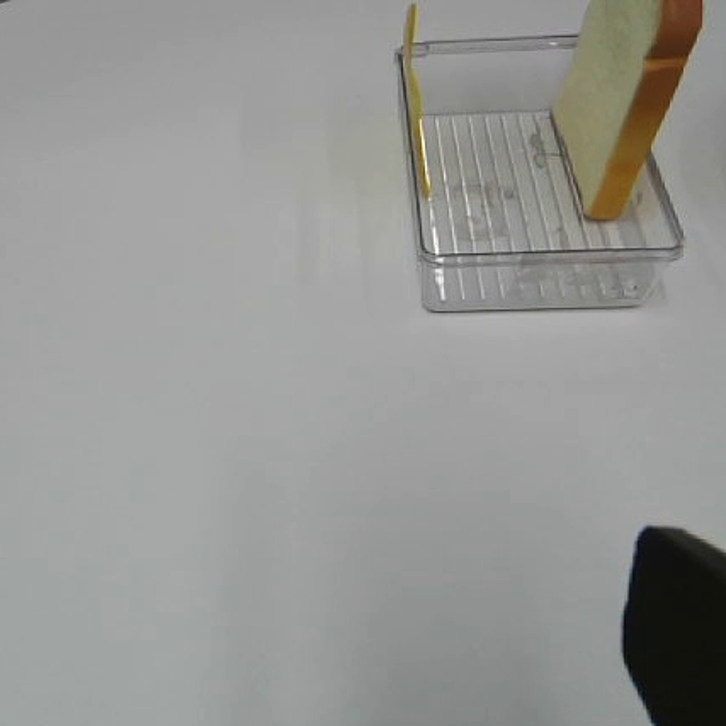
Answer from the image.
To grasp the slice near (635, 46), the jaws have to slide right.
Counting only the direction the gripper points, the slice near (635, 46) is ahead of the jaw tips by 0.363 m.
